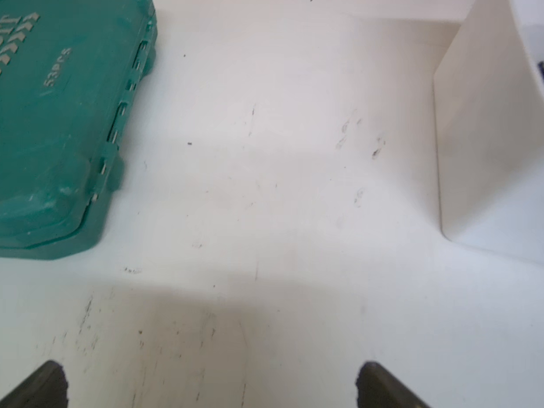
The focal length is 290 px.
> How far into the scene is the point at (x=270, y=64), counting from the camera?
The camera is 11.0 in from the point at (x=270, y=64).
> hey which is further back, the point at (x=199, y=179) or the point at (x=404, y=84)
It's the point at (x=404, y=84).
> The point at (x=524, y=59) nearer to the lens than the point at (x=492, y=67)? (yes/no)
Yes.
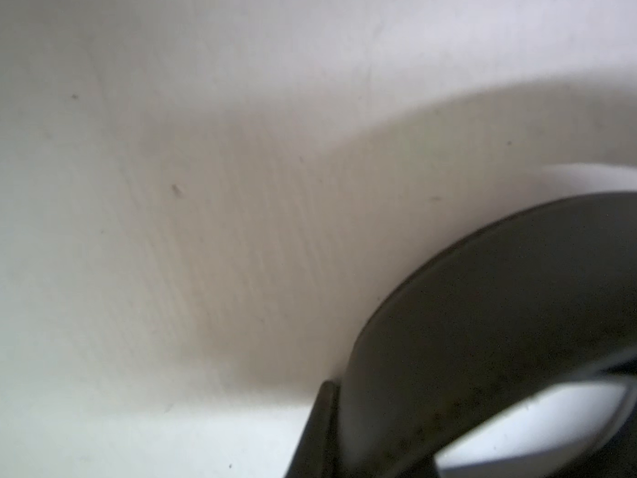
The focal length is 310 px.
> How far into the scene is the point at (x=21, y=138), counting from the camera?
The camera is 3.1 in from the point at (x=21, y=138).
